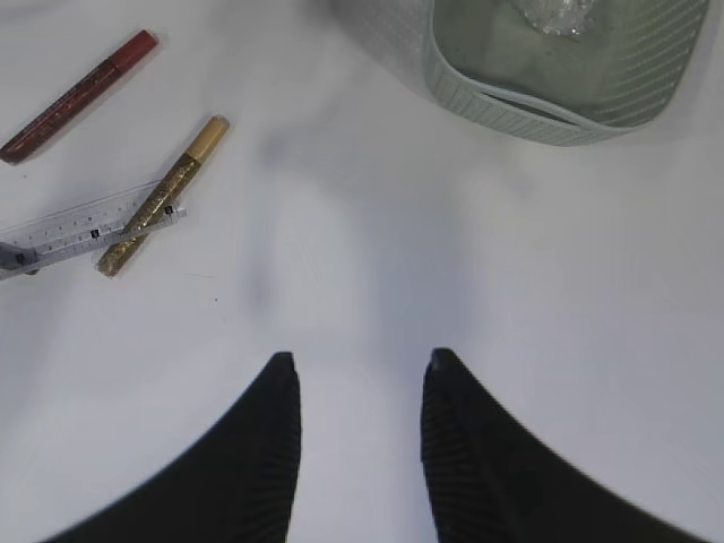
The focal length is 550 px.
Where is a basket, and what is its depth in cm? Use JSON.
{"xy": [542, 106], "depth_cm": 30.9}
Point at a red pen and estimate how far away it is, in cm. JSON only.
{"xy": [80, 97], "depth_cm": 38.2}
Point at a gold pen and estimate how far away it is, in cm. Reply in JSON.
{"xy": [164, 192], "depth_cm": 37.7}
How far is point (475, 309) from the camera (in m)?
0.39
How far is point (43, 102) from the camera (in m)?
0.39
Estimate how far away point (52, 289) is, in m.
0.38
